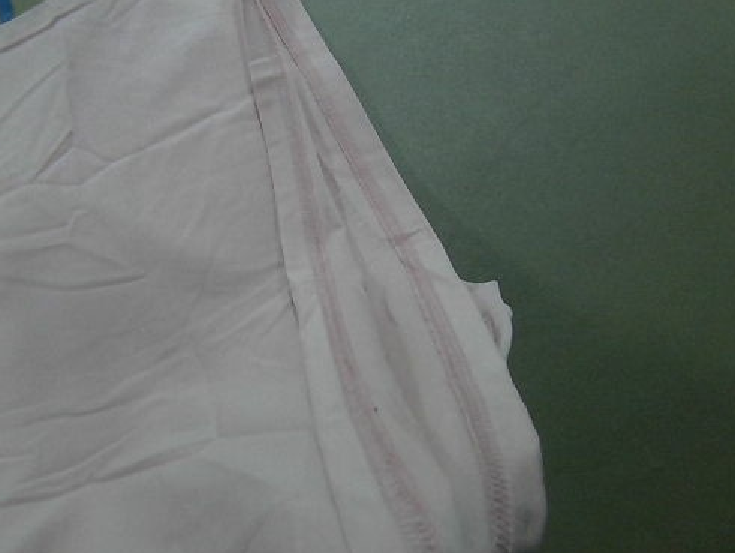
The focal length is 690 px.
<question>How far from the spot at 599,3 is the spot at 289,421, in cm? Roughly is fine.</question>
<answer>Somewhere around 27 centimetres.</answer>
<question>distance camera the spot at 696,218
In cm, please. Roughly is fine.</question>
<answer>About 34 centimetres from the camera.</answer>
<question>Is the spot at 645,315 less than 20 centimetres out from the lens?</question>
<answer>no</answer>
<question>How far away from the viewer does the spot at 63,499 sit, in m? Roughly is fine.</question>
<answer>0.32 metres, roughly.</answer>
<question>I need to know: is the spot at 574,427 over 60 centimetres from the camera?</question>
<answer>no</answer>
